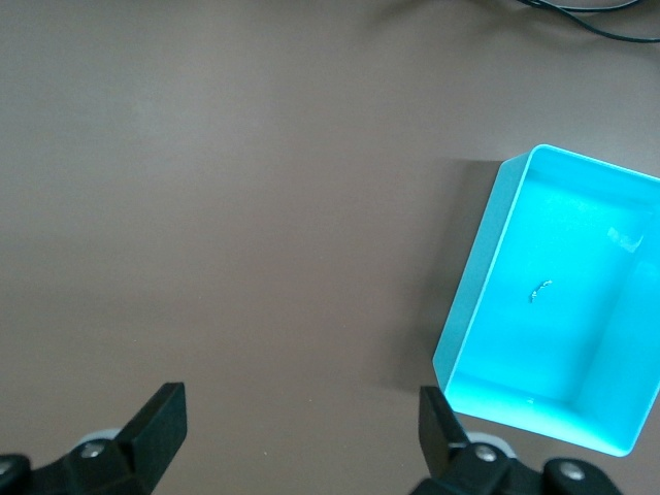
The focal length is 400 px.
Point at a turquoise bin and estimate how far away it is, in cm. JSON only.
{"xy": [549, 350], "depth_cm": 56.6}
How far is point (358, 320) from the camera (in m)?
0.56
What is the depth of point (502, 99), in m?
0.52
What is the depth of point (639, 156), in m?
0.53
